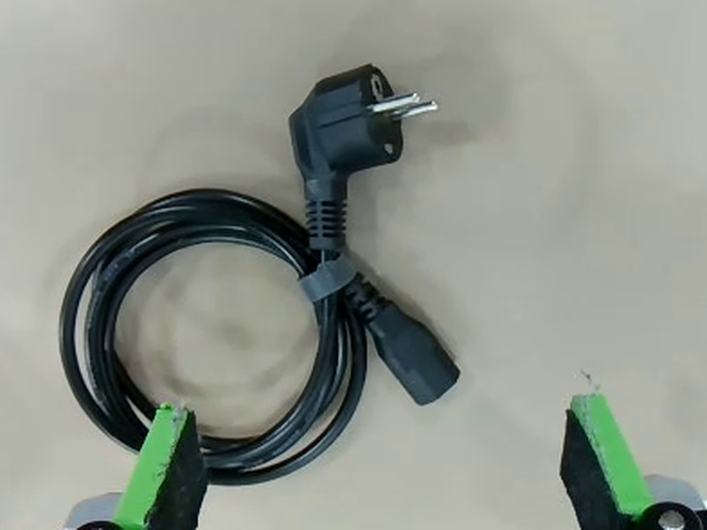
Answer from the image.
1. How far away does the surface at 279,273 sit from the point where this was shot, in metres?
0.270 m
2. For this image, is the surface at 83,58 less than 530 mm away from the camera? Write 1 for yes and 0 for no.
1
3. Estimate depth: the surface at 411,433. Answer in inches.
11.2 in
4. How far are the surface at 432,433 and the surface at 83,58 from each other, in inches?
8.8 in
